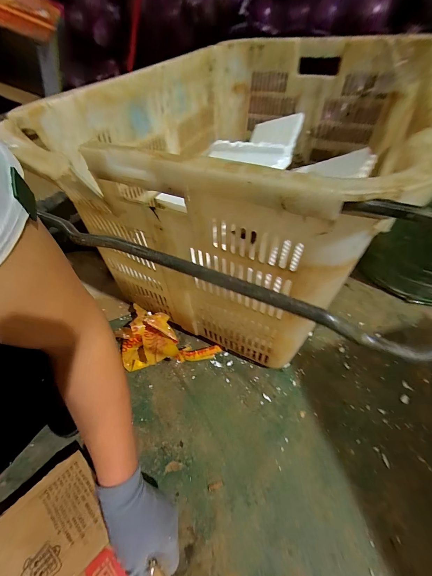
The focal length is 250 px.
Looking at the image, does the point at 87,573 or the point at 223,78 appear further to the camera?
the point at 223,78

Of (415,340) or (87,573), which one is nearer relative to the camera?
(87,573)

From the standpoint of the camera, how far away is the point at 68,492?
30.3 centimetres

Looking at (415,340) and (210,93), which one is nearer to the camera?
(415,340)

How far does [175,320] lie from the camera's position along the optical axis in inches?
19.61

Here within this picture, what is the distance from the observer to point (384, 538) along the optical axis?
31.1 cm

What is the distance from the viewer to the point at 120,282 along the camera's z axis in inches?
20.19

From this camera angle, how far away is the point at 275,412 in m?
0.416

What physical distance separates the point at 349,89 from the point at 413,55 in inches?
5.18

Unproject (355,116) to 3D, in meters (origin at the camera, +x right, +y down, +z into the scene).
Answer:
(0.339, -0.415, 0.709)

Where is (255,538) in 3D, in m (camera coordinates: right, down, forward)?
(0.051, 0.337, 0.307)

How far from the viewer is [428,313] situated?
0.556 m

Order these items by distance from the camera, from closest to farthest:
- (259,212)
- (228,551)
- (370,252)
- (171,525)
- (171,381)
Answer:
(259,212) → (171,525) → (228,551) → (171,381) → (370,252)

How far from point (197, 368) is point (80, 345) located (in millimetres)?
282

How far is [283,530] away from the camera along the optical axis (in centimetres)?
31.3

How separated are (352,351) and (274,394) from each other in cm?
18.2

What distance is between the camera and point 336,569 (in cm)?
28.7

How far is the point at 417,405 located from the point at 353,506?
200mm

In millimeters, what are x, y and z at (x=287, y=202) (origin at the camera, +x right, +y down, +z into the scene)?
(50, -58, 195)

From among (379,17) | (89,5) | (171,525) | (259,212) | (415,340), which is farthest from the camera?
(89,5)

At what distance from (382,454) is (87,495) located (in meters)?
0.430

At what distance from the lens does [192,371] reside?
18.56 inches

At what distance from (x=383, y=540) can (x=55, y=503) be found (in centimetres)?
43.5
